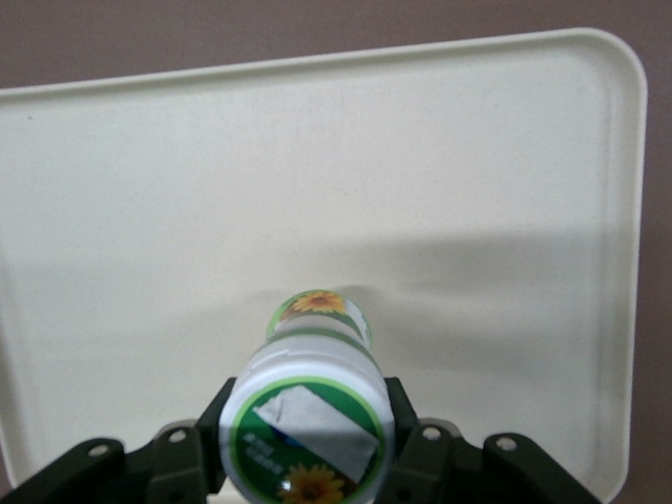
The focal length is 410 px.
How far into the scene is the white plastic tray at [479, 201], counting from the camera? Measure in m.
0.215
